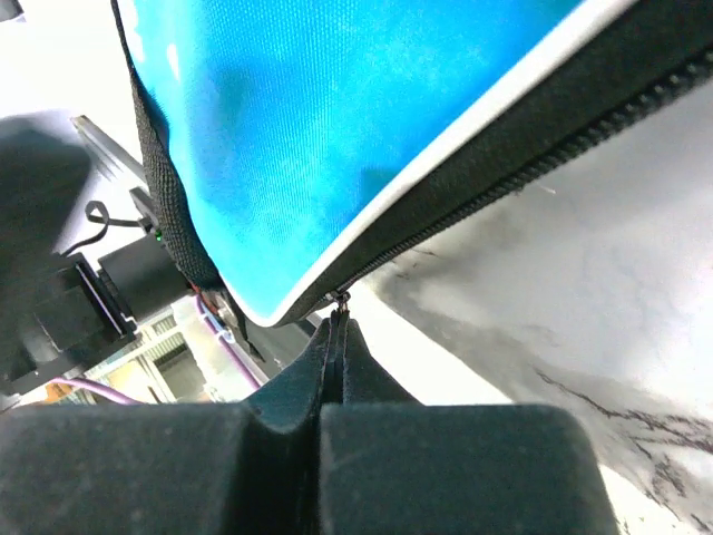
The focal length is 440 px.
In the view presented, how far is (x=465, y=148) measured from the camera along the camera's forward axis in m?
0.074

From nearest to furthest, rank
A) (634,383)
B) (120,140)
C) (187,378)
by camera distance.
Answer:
1. (634,383)
2. (120,140)
3. (187,378)

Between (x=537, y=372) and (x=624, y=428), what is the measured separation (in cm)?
2.2

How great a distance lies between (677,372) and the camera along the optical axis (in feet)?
0.269

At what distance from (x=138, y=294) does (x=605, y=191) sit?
1.170ft

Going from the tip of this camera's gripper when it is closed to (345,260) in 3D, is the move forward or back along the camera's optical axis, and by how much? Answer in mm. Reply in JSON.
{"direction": "back", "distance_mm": 35}

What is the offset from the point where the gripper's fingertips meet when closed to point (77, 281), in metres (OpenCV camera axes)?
(-0.207, -0.011, 0.178)

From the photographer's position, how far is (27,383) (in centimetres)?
29.8

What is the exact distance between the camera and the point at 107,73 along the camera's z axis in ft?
1.001

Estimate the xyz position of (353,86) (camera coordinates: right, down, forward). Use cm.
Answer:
(-0.1, -3.5, 8.2)

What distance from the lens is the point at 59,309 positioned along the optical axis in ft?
1.024

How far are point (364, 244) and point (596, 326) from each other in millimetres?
54

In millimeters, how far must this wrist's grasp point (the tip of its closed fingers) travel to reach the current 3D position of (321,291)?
21

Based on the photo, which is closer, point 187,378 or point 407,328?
point 407,328

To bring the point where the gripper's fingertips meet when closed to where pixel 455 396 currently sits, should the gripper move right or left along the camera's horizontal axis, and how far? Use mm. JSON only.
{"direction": "right", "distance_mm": 40}

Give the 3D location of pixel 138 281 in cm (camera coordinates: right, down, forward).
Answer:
(-17.8, 0.9, 35.1)

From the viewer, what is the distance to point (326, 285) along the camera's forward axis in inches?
5.12

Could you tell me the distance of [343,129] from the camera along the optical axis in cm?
8.9

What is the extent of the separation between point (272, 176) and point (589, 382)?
0.092 m

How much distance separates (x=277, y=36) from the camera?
0.087 metres

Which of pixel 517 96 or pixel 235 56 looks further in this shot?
pixel 235 56

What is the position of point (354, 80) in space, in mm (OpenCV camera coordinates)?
(-1, -35, 81)

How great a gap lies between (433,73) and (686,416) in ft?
0.268

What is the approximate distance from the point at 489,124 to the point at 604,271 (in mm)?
38

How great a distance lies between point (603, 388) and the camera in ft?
0.323

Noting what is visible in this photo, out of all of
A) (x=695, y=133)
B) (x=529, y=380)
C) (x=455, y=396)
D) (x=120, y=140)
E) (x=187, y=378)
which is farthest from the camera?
(x=187, y=378)

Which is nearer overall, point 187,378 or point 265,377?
point 265,377
